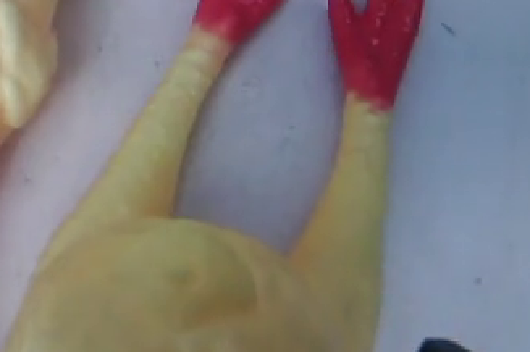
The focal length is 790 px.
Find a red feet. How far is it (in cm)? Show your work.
Position in the image: (377, 37)
Endpoints: (329, 12), (415, 41)
Size in pixels = sqrt((415 - 329)^2 + (41 - 12)^2) = 91 px
Physical size: about 2.6 cm
Distance = focal length * physical size / size in pixels = 790 * 2.6 / 91 = 22.6 cm
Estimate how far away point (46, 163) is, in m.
0.239
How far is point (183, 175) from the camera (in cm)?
23.5
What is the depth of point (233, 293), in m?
0.152
